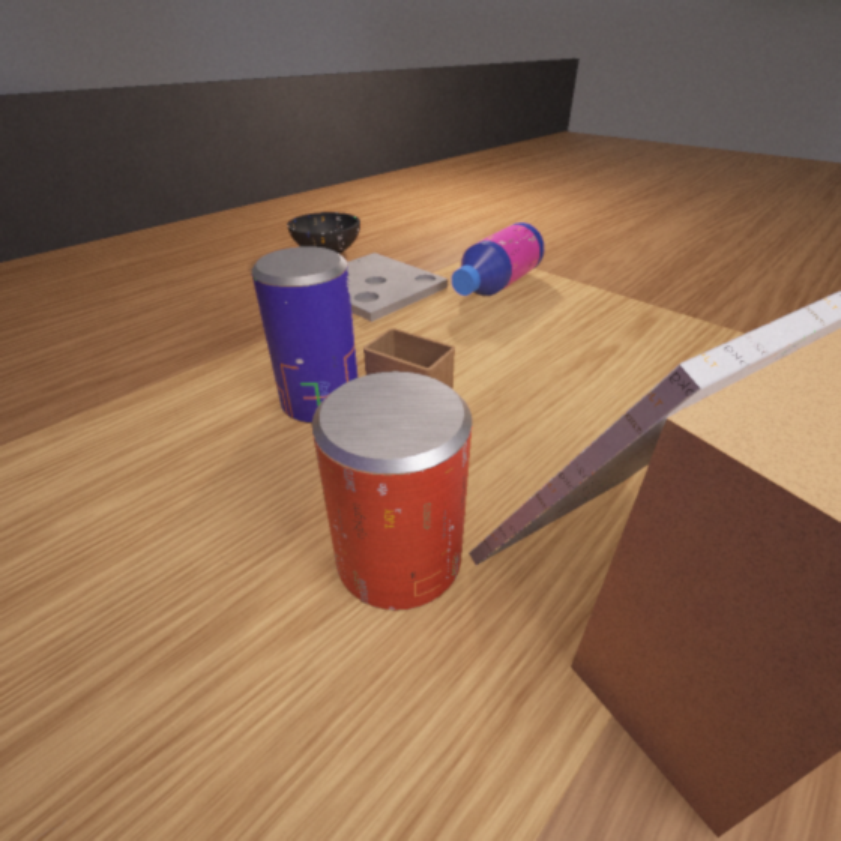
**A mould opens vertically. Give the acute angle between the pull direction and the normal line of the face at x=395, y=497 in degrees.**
90 deg

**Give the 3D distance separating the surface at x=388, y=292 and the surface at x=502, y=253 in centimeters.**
14 centimetres

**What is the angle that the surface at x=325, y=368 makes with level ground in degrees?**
90 deg

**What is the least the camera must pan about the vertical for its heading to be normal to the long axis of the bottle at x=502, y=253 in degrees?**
53 deg

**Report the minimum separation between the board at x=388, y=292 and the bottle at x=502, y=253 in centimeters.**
2 centimetres

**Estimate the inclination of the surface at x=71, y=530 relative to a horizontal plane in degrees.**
0 deg

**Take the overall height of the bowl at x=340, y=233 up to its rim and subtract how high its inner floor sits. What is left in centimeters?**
3 centimetres

